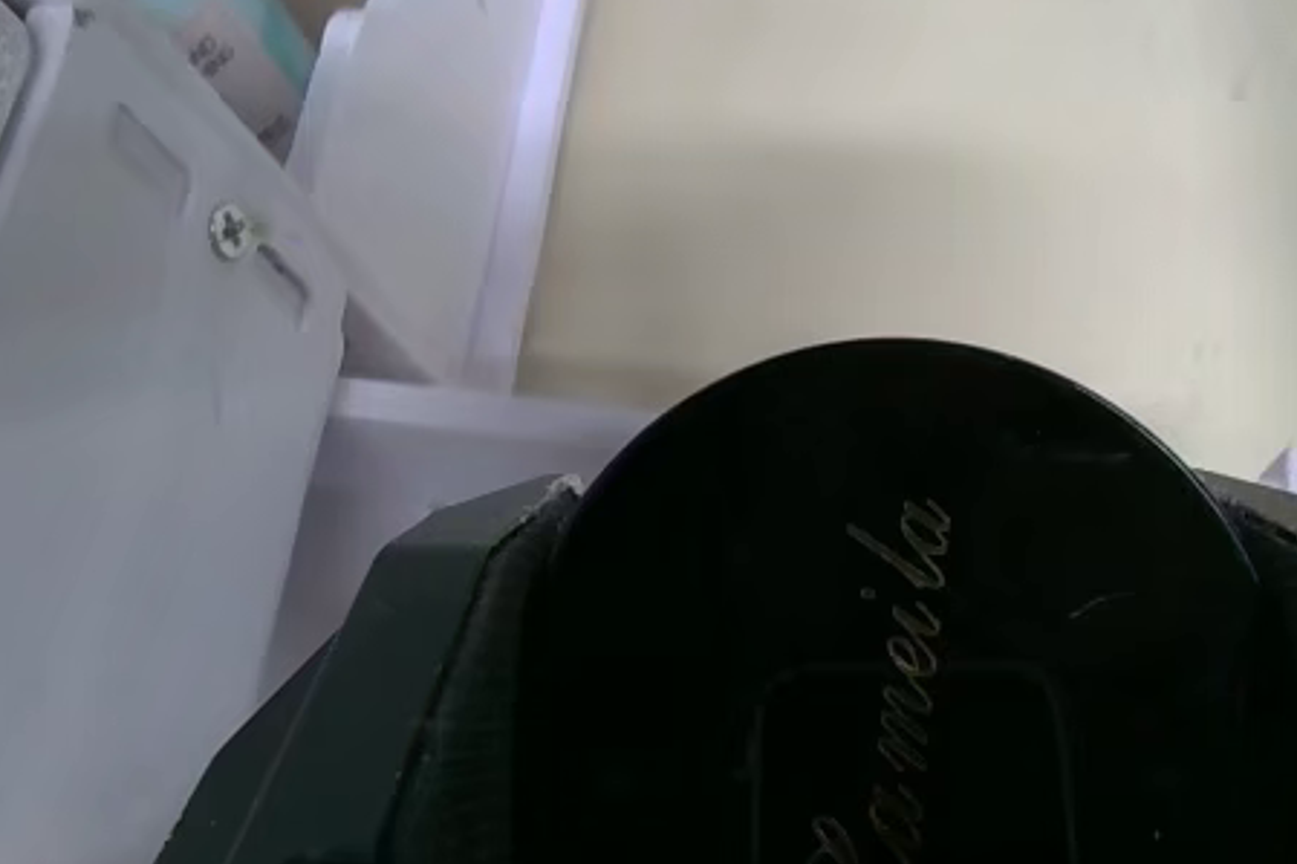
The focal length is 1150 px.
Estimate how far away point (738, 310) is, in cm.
20.5
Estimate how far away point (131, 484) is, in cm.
10.1
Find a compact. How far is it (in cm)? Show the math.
Location: (894, 726)
Edges: (521, 728), (1284, 728)
Size in the image = 1284 - 521 = 763 px
Real size: about 4.9 cm
Depth = focal length * real size / size in the image = 1150 * 4.9 / 763 = 7.4 cm
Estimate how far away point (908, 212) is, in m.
0.208
